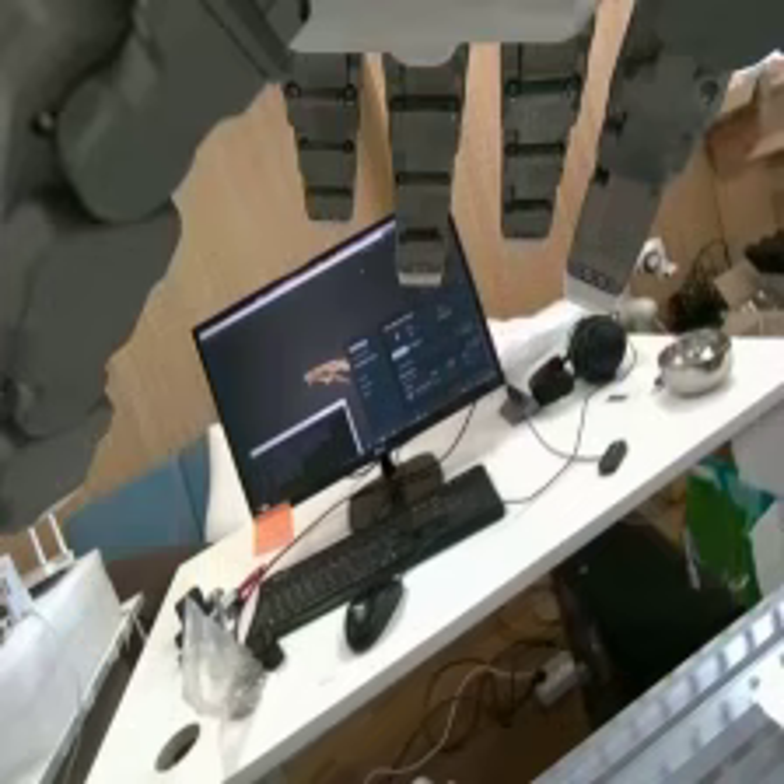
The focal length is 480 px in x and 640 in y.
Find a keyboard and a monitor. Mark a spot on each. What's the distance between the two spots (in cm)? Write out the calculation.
Keyboard: at (467, 505), depth ≈ 78.7 cm
Monitor: at (323, 372), depth ≈ 93.9 cm
Difference across the image ≈ 30.8 cm
Depth difference = 93.9 − 78.7 = 15.2 cm
Straight-line distance = √(difference across the image² + depth difference²) = √(30.8² + 15.2²) = 34.3 cm
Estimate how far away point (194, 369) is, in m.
2.461
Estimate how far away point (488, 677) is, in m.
1.544
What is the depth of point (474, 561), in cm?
68.3
